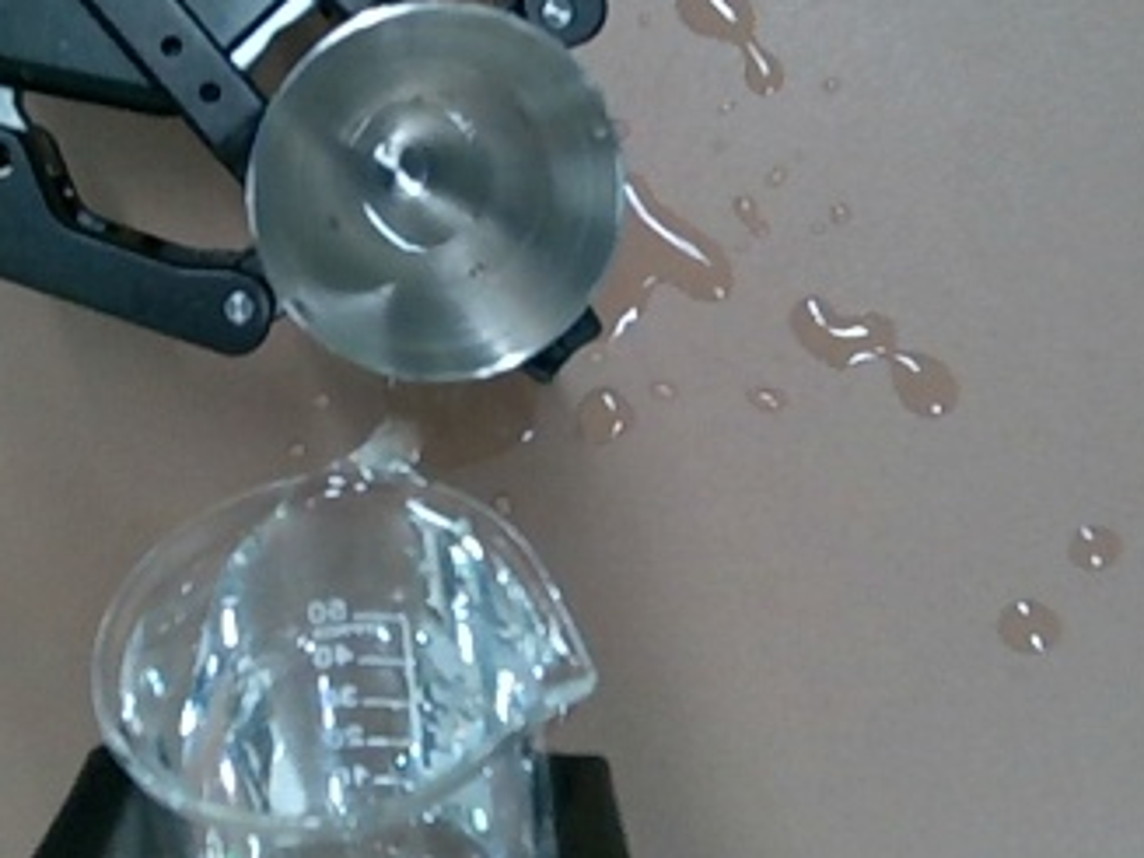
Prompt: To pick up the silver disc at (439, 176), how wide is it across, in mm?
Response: Probably around 37 millimetres.

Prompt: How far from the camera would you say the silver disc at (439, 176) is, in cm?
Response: It's 13.5 centimetres away.

